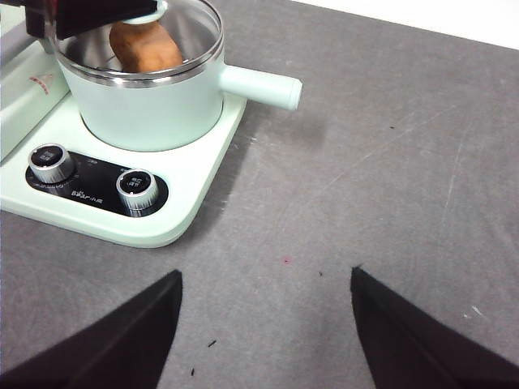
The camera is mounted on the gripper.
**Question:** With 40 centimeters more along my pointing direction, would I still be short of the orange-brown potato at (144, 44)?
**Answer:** No.

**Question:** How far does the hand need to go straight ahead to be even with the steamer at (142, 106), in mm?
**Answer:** 227 millimeters.

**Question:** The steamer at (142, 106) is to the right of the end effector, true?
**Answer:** No.

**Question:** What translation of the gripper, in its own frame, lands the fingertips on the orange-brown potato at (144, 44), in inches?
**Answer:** 4.5 inches left, then 3.0 inches up, then 10.5 inches forward.

